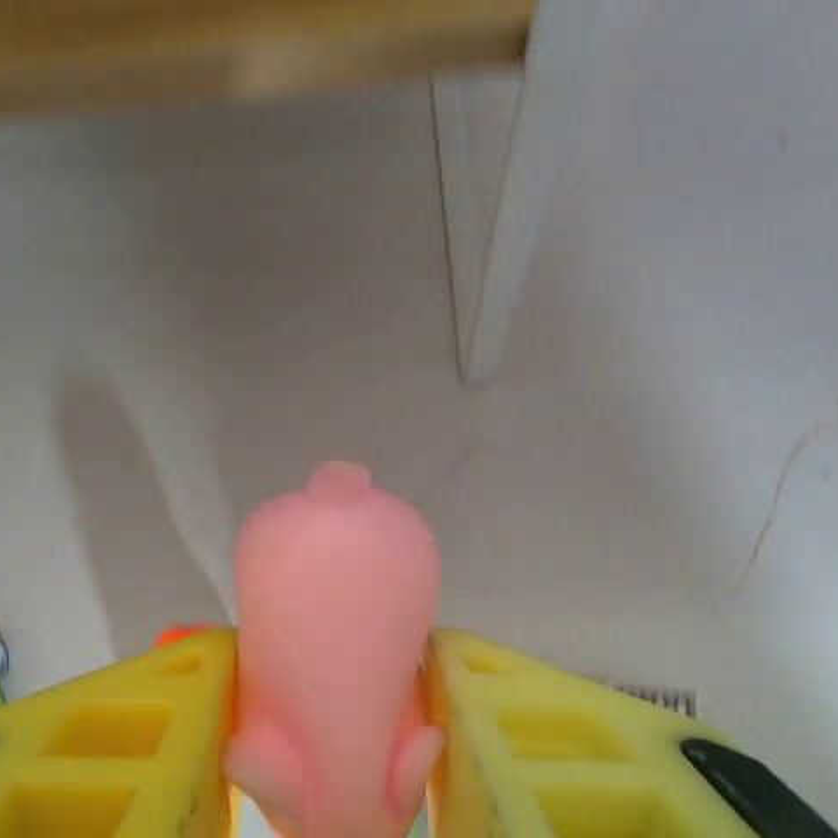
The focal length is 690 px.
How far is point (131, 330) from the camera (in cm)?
29.7
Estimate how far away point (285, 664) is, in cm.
7.7
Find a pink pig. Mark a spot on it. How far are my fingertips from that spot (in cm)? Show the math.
Where the fingertips would meet: at (336, 664), depth: about 9.4 cm
Pink pig: at (336, 746), depth: about 7.4 cm
Forward = object depth - fingertip depth = 7.4 - 9.4 = -2.0 cm
Right of the fingertips: about 0.0 cm
Down from the fingertips: about 0.2 cm
Total distance = sqrt(forward^2 + right^2 + down^2) = sqrt((-2.0)^2 + 0.0^2 + 0.2^2) = 2.0 cm
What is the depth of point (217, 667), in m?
0.077
